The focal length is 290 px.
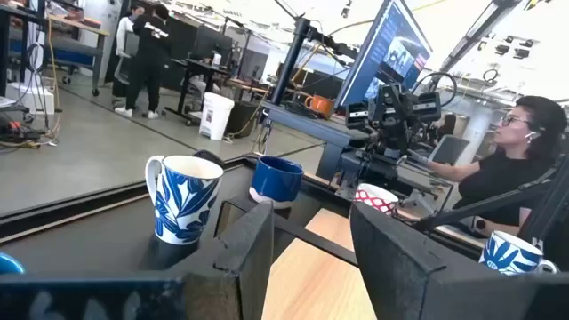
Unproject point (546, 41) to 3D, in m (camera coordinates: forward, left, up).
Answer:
(3.526, -3.203, 1.502)

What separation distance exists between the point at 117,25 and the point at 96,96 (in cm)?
116.2

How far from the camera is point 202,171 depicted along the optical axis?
406 millimetres

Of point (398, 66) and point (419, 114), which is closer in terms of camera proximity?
point (419, 114)

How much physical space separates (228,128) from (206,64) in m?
1.013

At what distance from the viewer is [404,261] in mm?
67

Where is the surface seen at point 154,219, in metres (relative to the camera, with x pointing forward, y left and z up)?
(0.437, 0.202, -0.086)

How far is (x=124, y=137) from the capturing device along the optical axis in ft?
10.718

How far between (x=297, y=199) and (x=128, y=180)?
6.973 feet

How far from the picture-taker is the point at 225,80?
452.3 cm

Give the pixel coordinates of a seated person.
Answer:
(520, 155)

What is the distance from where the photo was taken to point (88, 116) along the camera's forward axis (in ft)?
11.631

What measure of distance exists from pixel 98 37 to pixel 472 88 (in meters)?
5.421

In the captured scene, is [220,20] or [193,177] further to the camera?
[220,20]

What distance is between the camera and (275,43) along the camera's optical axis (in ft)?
14.473

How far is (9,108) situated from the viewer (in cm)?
262.1

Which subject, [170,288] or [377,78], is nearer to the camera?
[170,288]

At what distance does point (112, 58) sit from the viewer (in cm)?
466.0
